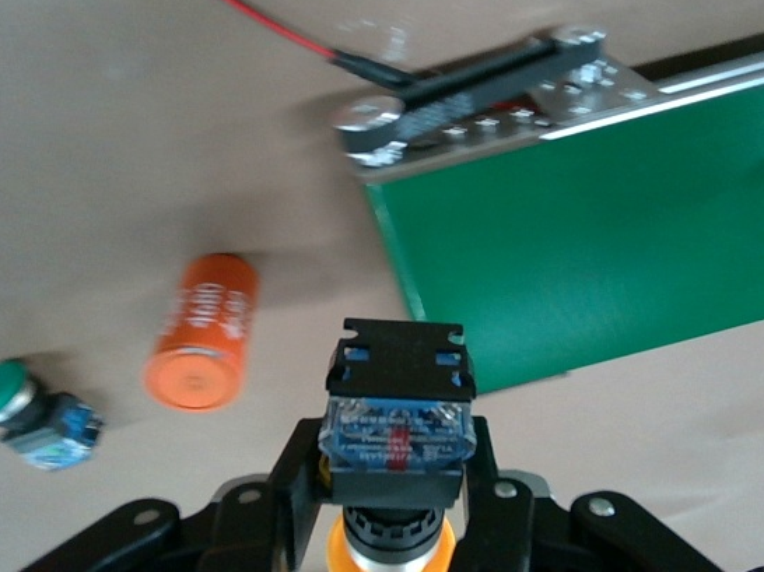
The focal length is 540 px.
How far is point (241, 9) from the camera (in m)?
0.243
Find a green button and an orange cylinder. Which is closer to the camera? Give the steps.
Green button: pixel (0, 382), depth ≈ 32.5 cm
Orange cylinder: pixel (196, 362), depth ≈ 25.8 cm
Depths: 25.8 < 32.5
Answer: orange cylinder
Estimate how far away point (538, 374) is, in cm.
30.9
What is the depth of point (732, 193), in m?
0.256
